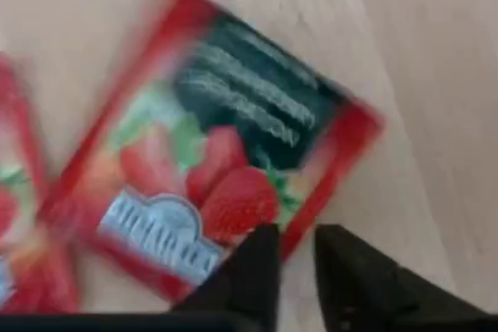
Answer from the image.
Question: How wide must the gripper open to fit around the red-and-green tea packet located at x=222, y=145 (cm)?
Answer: The real width of the red-and-green tea packet located at x=222, y=145 is roughly 6.5 cm.

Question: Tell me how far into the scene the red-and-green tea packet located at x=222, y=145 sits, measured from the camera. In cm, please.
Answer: In camera coordinates, the red-and-green tea packet located at x=222, y=145 has a depth of 10.7 cm.

